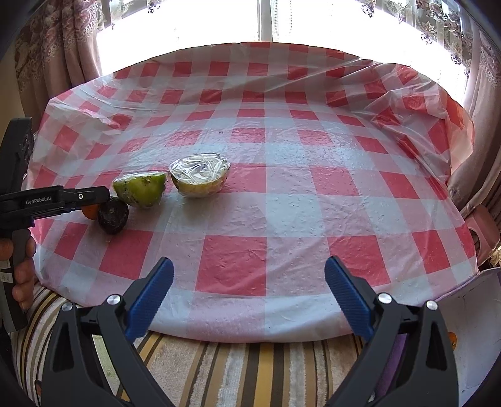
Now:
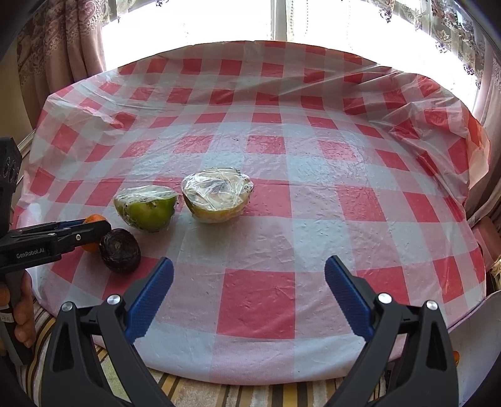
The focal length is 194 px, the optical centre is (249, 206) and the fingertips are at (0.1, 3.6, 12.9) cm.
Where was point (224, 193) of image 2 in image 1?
[204, 171]
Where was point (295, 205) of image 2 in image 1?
[270, 183]
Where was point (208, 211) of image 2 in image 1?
[190, 185]
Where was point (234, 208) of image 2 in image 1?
[212, 182]
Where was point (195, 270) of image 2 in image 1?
[180, 237]
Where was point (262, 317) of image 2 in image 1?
[236, 275]
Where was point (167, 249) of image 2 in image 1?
[157, 222]
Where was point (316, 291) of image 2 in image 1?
[287, 253]
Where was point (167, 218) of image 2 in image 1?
[158, 194]
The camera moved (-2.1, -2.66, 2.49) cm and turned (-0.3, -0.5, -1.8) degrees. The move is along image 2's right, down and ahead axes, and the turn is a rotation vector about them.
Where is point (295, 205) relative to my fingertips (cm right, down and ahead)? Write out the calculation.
In image 1: (270, 183)
Lens distortion: small
Corrected for the turn = (270, 183) rotated by (0.3, 0.5, 1.8) degrees = (272, 183)
Disparity in x = 272 - 295 = -23 px
Pixels from centre = 272 - 249 = 23 px
Depth = (focal length · move right - pixels from centre · move ahead) / disparity = (194 · (-2.1) - 23 · 2.49) / (-23) = (-407.4 - 57.27) / (-23) = -464.67 / (-23) = 20.2 cm
Right of the camera = (x - centre x) · depth / focal length = (295 - 249) · 20.2 / 194 = 4.8 cm
Down from the camera = (y - centre y) · depth / focal length = (205 - 206) · 20.2 / 194 = -0.1 cm
Offset = (right, down, depth) - fingertips = (4.8, -0.1, 20.2) - (0.1, 3.6, 12.9) = (4.7, -3.7, 7.3) cm
Is that point where the fingertips would close? no
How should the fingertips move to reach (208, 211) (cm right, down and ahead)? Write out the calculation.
In image 1: (190, 185)
Lens distortion: small
Corrected for the turn = (190, 185) rotated by (0.3, 0.5, 1.8) degrees = (193, 182)
Disparity in y = 182 - 211 = -29 px
Pixels from centre = 182 - 206 = -24 px
Depth = (focal length · move down - pixels from centre · move ahead) / disparity = (194 · (-2.66) - (-24) · 2.49) / (-29) = (-516.04 - (-59.76)) / (-29) = -456.28 / (-29) = 15.7 cm
Right of the camera = (x - centre x) · depth / focal length = (208 - 249) · 15.7 / 194 = -3.3 cm
Down from the camera = (y - centre y) · depth / focal length = (211 - 206) · 15.7 / 194 = 0.4 cm
Offset = (right, down, depth) - fingertips = (-3.3, 0.4, 15.7) - (0.1, 3.6, 12.9) = (-3.4, -3.2, 2.8) cm
Is that point where the fingertips would close? no
